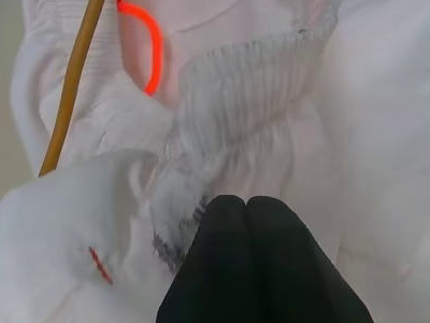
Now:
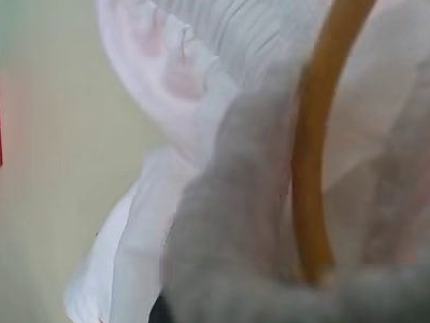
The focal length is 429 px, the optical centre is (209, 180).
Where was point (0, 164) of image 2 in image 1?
out of view
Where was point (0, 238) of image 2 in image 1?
out of view
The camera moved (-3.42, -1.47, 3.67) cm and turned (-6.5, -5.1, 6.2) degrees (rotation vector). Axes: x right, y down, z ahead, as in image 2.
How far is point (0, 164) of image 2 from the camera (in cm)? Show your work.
In image 1: out of view, so can't triangulate
Depth by eye ≈ 39.9 cm
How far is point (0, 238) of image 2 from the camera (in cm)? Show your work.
In image 1: out of view, so can't triangulate
Depth by eye ≈ 38.4 cm
